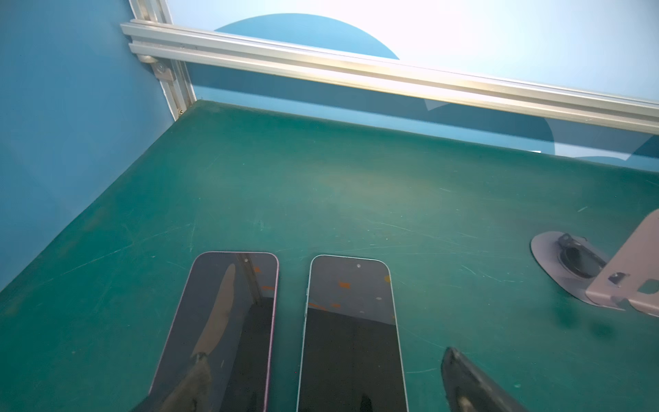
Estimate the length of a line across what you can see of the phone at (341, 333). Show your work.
Physical size ≈ 7.2 cm
Edge pixels: (303, 333), (397, 333)
Size in pixels = 397 − 303 = 94 px
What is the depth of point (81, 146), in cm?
24.7
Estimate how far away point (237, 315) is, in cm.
17.3
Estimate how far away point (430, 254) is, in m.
0.231
